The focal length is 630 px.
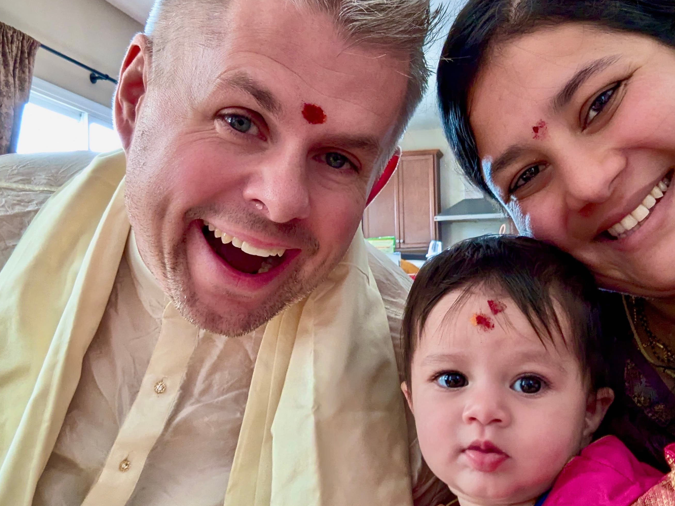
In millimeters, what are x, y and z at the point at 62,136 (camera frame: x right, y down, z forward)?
(-2419, -1031, 5758)

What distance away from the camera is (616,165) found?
988 millimetres

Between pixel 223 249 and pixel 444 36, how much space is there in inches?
27.2

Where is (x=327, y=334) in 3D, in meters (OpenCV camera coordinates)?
(-0.02, 0.16, 1.26)

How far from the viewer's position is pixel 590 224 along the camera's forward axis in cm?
108

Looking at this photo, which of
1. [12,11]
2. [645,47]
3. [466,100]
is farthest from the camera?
[12,11]

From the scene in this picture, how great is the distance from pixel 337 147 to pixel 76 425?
0.74m

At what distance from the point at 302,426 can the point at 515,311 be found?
1.42ft

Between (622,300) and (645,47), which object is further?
(622,300)

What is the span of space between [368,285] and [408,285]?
256 mm

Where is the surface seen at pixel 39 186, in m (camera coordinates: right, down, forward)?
(-0.71, -0.16, 1.57)

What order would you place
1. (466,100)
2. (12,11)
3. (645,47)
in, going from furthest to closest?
(12,11), (466,100), (645,47)

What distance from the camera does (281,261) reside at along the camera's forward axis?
4.06 feet

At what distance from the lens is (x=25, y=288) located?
1.32 metres

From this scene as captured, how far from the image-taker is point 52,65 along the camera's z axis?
5.46 m

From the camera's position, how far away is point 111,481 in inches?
46.7

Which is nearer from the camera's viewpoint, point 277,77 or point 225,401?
point 277,77

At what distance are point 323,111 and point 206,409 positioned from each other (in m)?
0.64

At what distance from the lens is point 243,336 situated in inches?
53.9

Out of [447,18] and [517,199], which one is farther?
[447,18]

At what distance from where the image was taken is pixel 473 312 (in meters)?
1.05

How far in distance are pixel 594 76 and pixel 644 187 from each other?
20 centimetres

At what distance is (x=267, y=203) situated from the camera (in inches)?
43.5
